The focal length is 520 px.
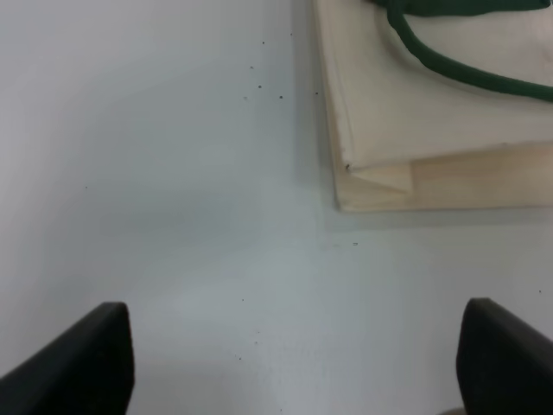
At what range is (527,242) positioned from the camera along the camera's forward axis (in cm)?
39.5

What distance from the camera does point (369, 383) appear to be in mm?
341

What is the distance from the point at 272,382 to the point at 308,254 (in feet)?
0.315

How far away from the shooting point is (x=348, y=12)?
52.1 centimetres

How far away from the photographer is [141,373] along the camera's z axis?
1.136ft

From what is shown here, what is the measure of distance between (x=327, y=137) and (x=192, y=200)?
0.420 ft

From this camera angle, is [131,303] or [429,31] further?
[429,31]

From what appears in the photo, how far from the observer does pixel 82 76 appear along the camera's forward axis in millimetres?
495

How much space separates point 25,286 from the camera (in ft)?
1.248

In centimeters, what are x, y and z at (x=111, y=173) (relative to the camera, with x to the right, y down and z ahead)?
(-13.4, -2.6, 43.4)

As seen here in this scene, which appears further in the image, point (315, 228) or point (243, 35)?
point (243, 35)

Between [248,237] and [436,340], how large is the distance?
152 mm

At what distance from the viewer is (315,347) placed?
13.95 inches

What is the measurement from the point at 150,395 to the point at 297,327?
0.105m

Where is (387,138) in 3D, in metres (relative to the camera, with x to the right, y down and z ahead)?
(0.084, -0.050, 0.395)

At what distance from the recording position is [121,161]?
1.448ft

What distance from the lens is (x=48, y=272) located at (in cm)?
38.6

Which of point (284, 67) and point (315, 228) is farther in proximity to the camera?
point (284, 67)

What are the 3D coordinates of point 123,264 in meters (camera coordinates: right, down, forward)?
(-0.112, 0.044, 0.389)

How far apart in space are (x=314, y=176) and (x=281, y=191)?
0.031 metres

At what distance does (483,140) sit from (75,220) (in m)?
0.311
